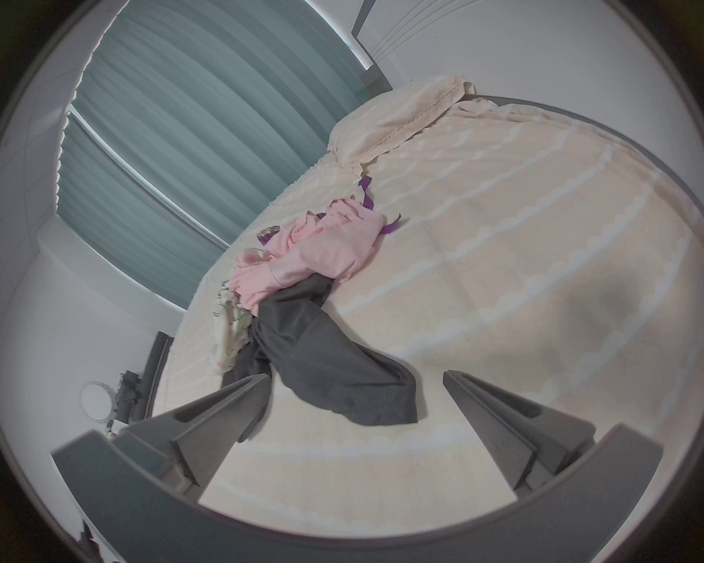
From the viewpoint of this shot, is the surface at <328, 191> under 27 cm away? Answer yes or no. No
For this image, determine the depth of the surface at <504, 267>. Approximately 14.8 cm
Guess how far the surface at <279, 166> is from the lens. Approximately 122.6 cm
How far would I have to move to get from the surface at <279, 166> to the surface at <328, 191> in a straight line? Approximately 105.1 cm
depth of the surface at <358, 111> Approximately 66.6 cm
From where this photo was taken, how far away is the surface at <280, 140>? Approximately 109.3 cm
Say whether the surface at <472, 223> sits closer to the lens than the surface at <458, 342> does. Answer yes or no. No
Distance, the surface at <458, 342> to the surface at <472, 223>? Approximately 13.9 cm
